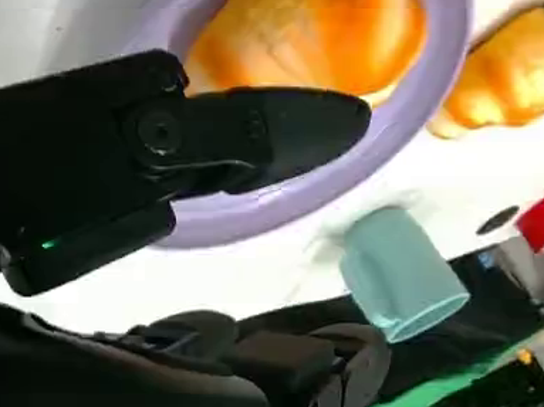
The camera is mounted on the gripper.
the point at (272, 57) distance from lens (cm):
20
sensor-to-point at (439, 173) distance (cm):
47
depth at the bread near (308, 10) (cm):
19
